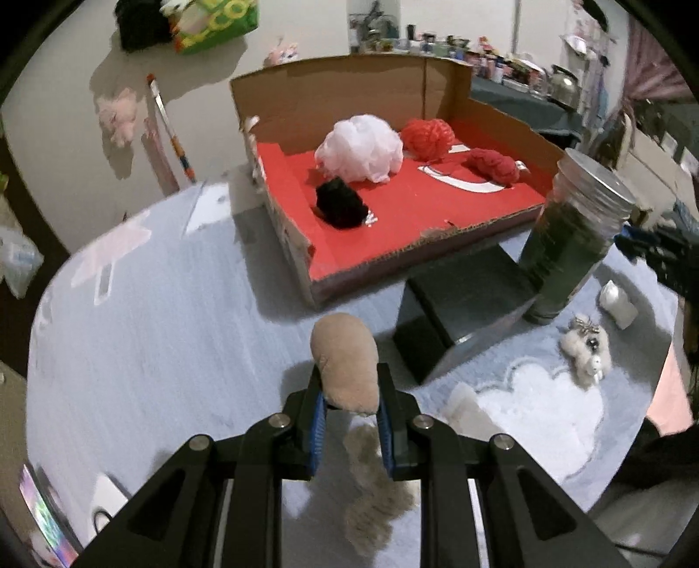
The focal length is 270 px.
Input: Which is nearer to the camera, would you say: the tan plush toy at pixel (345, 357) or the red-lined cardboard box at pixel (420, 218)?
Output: the tan plush toy
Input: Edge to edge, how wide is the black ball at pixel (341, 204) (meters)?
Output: 0.036 m
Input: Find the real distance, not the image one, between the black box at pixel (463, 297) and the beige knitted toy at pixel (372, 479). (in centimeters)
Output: 10.4 cm
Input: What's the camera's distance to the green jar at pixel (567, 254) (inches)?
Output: 5.0 in
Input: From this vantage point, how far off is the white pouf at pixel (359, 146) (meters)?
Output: 0.235 m
